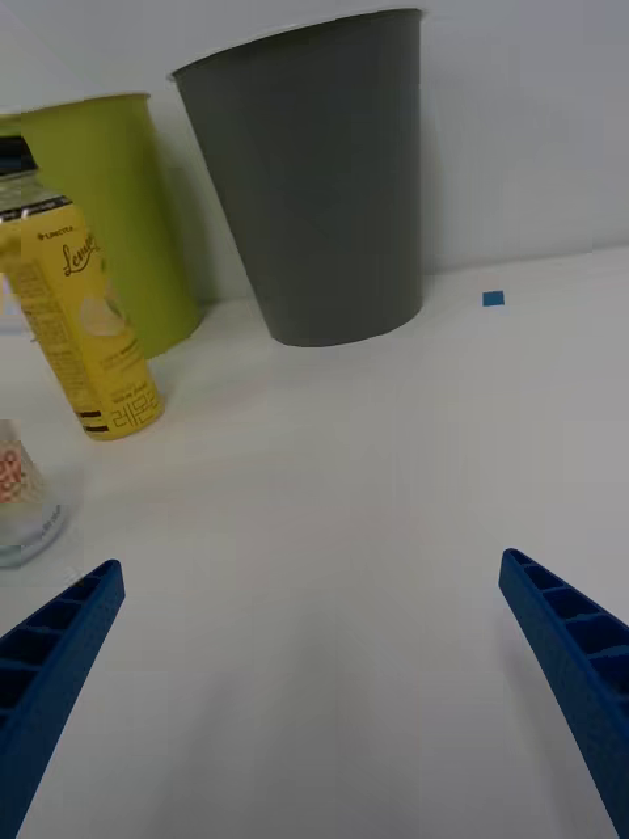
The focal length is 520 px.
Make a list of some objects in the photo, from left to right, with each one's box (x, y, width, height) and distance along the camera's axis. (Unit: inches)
yellow lemon drink bottle: [0, 138, 164, 302], 12.9 in
green bin: [0, 93, 200, 265], 17.2 in
dark gray bin: [173, 9, 248, 337], 14.4 in
blue square sticker: [482, 290, 23, 17], 19.0 in

